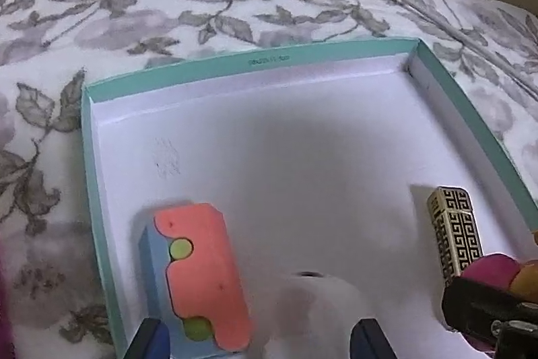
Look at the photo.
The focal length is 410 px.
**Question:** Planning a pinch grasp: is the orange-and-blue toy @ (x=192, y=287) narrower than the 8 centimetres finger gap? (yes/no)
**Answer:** yes

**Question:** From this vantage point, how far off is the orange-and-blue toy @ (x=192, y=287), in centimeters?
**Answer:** 17.2 centimetres or so.

